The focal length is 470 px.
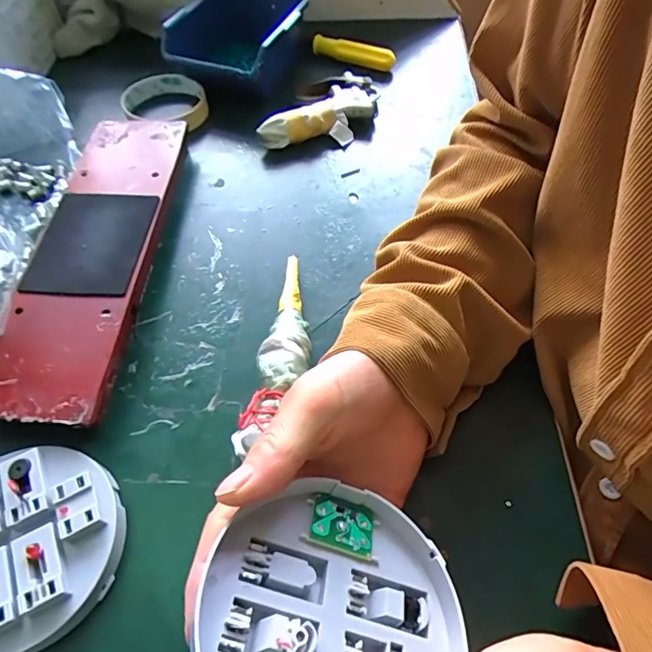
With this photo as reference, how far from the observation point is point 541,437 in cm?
31.3

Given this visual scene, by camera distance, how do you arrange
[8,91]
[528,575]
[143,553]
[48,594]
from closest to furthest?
[48,594] < [143,553] < [528,575] < [8,91]

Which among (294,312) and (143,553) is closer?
(143,553)

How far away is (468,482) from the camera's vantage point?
32.0cm

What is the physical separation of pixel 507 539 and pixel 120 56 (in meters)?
0.644

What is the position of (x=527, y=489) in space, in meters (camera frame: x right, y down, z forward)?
(0.132, 0.107, 0.311)

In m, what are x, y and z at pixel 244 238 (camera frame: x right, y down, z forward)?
(-0.067, -0.072, 0.389)

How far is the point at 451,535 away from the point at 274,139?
35.7cm

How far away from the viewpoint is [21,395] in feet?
0.941

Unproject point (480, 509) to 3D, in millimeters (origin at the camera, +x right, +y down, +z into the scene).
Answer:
(103, 122, 316)

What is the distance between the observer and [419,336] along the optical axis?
9.70 inches

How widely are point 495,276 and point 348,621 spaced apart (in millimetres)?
207

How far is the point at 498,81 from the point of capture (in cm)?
31.8

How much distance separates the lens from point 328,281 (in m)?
0.362

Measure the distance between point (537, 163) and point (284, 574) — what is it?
0.939 feet

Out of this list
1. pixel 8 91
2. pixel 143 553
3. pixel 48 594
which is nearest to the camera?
pixel 48 594

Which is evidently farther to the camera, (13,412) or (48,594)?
(13,412)

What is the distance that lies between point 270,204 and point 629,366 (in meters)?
0.299

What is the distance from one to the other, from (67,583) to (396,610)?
0.541 feet

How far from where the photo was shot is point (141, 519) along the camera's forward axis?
0.270 metres

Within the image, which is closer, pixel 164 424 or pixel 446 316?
pixel 446 316

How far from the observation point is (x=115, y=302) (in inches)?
12.64

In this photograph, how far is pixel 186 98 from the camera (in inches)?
19.56
